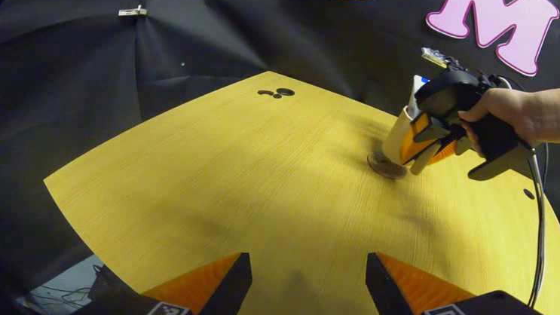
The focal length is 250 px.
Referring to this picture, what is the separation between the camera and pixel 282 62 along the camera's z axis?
73.0 cm

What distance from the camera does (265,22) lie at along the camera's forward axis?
2.043 ft

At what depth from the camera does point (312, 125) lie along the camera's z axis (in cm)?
53.4

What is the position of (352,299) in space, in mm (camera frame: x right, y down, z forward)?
(72, 177, 213)

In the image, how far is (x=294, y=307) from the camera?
0.201 meters

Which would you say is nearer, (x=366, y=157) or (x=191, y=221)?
(x=191, y=221)

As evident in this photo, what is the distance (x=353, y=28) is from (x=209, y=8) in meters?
0.454

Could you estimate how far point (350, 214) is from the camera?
0.326 meters

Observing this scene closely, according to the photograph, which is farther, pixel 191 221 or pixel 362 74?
pixel 362 74

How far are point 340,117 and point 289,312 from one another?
0.518 m

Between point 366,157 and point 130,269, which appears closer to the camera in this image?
point 130,269

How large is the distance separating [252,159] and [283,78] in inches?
18.50

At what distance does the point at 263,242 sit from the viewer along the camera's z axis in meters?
0.268

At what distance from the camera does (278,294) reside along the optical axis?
0.213m

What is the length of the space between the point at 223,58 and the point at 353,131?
50.0 cm

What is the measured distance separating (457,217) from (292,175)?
0.312m

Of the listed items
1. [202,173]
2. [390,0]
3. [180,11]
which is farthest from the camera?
[180,11]

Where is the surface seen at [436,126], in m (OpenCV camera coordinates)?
(0.194, -0.043, 0.254)

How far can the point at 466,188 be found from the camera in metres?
0.412

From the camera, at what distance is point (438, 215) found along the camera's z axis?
0.339 metres

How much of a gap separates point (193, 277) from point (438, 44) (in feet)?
2.297

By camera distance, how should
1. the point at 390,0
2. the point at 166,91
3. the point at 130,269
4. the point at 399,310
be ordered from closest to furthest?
the point at 399,310, the point at 130,269, the point at 390,0, the point at 166,91

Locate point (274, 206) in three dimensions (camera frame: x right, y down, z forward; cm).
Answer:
(-0.8, 7.5, 31.9)
